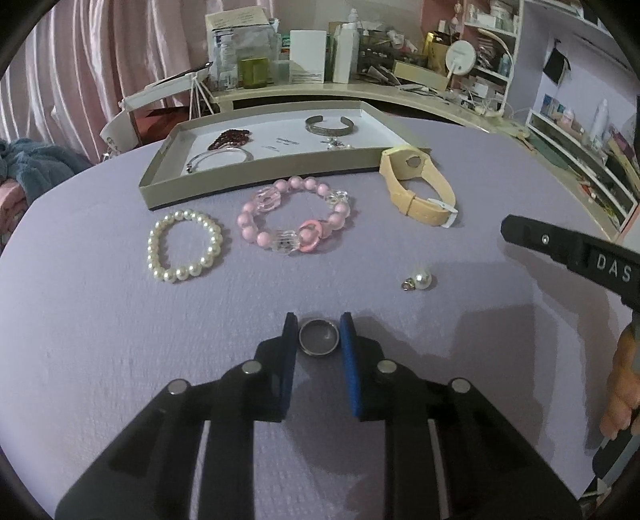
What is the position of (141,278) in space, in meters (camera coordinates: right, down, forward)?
(-0.129, 0.012, 0.143)

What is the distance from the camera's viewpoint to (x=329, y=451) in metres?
0.088

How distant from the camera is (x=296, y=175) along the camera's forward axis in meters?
0.213

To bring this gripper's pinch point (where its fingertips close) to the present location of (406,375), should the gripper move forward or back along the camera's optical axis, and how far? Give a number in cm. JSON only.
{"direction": "back", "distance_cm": 6.0}

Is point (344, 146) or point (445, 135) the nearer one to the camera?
point (344, 146)

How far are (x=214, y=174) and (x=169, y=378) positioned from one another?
0.160m

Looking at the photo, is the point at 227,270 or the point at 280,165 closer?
the point at 227,270

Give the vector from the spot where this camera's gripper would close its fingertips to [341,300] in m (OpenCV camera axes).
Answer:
(0.013, -0.012, 0.010)

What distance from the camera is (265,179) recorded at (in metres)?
0.206

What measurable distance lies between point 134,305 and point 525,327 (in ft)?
0.901

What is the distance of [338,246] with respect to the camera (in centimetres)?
16.7

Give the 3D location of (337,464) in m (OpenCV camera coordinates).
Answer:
(0.008, 0.093, 0.084)

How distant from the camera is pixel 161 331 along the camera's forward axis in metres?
0.121

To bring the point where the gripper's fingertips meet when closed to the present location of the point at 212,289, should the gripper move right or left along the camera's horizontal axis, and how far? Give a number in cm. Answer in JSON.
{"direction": "left", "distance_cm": 6.6}

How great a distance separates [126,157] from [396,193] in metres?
0.405

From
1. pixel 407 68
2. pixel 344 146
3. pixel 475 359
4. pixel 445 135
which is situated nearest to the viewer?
pixel 475 359

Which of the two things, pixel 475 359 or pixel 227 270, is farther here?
pixel 227 270

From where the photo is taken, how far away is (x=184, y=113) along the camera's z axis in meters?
0.600

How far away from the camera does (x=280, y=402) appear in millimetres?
66

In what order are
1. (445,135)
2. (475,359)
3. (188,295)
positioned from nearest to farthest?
(475,359), (188,295), (445,135)

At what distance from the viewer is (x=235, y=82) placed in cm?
52.9

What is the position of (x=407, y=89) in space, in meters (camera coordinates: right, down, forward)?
(0.307, -0.602, 0.667)

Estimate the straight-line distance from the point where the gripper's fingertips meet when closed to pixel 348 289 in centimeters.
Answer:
2.9

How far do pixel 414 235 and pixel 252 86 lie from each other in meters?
0.653

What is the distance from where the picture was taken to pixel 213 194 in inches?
7.99

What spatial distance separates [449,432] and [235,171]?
0.712 feet

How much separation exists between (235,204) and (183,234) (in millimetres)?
50
